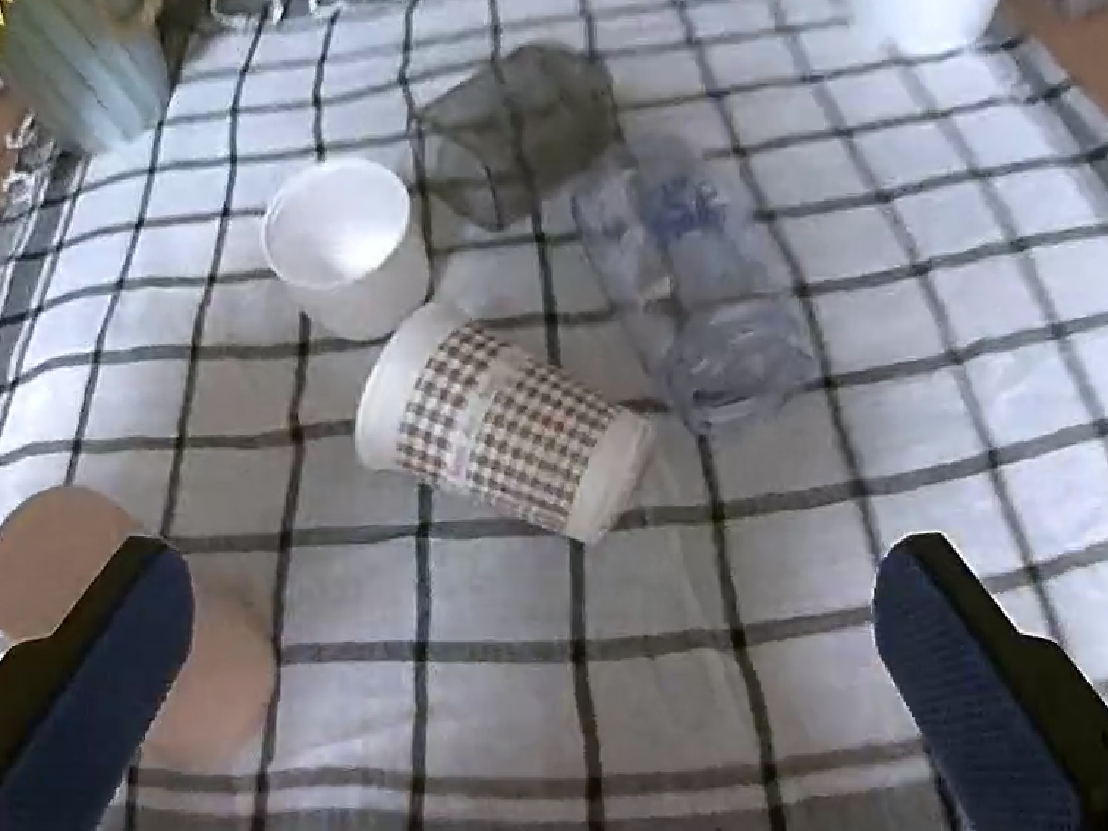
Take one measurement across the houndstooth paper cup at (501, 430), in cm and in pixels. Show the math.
True size ~ 5.3 cm
Edges: (479, 496), (528, 355)
Size in pixels = sqrt((528 - 479)**2 + (496 - 355)**2) = 149 px
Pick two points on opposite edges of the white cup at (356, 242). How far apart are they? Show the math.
True size ~ 6.5 cm
Edges: (292, 294), (411, 199)
Size in pixels = sqrt((411 - 292)**2 + (294 - 199)**2) = 152 px
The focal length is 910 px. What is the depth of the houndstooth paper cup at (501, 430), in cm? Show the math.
Depth = focal length * true size / size in pixels = 910 * 5.3 / 149 = 32.4 cm
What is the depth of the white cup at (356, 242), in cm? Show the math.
Depth = focal length * true size / size in pixels = 910 * 6.5 / 152 = 38.9 cm
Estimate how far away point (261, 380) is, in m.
0.411
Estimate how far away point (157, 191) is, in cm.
52.6
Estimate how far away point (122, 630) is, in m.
0.094
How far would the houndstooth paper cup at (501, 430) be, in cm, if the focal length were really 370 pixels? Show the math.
Depth = focal length * true size / size in pixels = 370 * 5.3 / 149 = 13.2 cm
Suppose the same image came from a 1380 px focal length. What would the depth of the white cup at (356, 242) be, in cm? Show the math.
Depth = focal length * true size / size in pixels = 1380 * 6.5 / 152 = 59.0 cm
